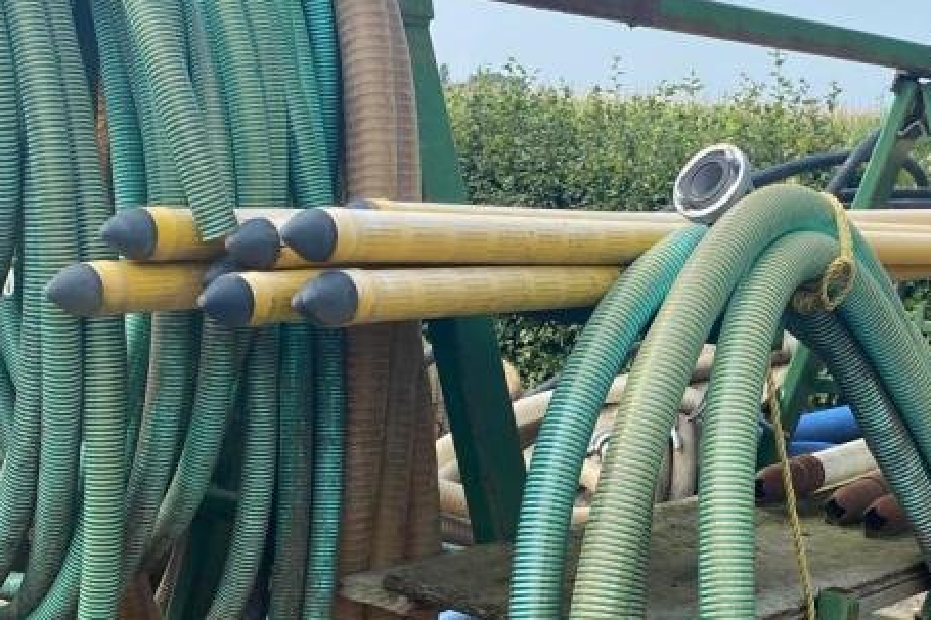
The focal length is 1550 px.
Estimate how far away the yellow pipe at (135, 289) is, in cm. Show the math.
Endpoints: (45, 292), (205, 279)
True span ≈ 17.4 cm
Apparent span = √((205 - 45)² + (292 - 279)²) = 161 px
Depth = focal length · true span / apparent span = 1550 · 17.4 / 161 = 167.5 cm
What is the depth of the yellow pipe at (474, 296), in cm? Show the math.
Endpoints: (293, 300), (608, 290)
True span ≈ 36.4 cm
Apparent span = √((608 - 293)² + (300 - 290)²) = 315 px
Depth = focal length · true span / apparent span = 1550 · 36.4 / 315 = 179.1 cm
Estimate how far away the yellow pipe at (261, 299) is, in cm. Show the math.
Endpoints: (200, 308), (322, 273)
True span ≈ 13.3 cm
Apparent span = √((322 - 200)² + (308 - 273)²) = 127 px
Depth = focal length · true span / apparent span = 1550 · 13.3 / 127 = 162.3 cm
